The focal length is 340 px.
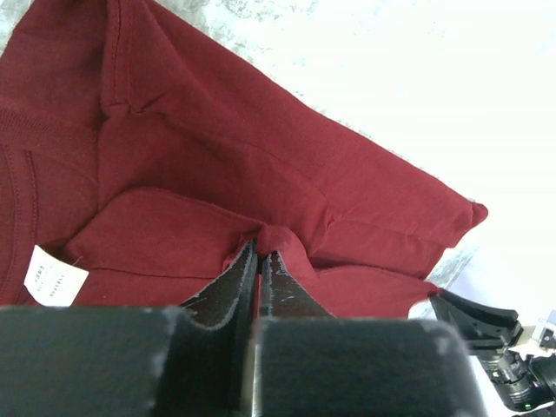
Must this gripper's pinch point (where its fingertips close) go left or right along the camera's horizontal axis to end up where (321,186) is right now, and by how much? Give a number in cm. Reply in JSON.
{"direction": "right", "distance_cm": 4.5}

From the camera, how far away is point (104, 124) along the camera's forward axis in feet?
0.570

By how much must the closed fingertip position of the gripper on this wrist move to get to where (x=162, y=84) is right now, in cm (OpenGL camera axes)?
(-5.3, 8.3, -2.6)

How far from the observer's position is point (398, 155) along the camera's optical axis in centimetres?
36.1

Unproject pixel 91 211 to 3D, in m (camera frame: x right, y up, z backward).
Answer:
(-0.111, 0.000, -0.202)

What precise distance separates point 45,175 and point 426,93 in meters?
0.324

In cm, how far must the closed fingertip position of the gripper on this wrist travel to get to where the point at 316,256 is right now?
22.8

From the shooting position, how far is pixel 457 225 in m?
0.531

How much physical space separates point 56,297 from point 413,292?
0.530 metres

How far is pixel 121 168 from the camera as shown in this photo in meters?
0.194

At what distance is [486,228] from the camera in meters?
0.679

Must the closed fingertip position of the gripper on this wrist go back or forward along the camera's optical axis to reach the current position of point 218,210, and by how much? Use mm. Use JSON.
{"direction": "forward", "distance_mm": 96}

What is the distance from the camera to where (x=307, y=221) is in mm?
319

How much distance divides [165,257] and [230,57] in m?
0.147

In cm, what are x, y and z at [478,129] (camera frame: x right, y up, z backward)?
(25.6, 10.4, -42.8)

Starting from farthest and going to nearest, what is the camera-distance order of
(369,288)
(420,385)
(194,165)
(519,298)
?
(519,298)
(369,288)
(194,165)
(420,385)

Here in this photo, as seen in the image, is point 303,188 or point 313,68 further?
point 303,188

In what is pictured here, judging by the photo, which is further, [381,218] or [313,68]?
[381,218]

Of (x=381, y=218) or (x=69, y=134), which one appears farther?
(x=381, y=218)

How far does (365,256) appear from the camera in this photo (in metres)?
0.435

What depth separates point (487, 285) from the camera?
28.37 inches

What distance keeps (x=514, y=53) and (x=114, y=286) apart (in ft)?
1.550

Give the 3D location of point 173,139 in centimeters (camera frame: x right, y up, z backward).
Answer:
(-6.1, 4.2, -20.1)

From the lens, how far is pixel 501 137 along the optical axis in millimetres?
484

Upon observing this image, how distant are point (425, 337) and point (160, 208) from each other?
8.46 inches

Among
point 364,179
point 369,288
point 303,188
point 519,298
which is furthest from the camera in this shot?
point 519,298

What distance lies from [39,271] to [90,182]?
61 millimetres
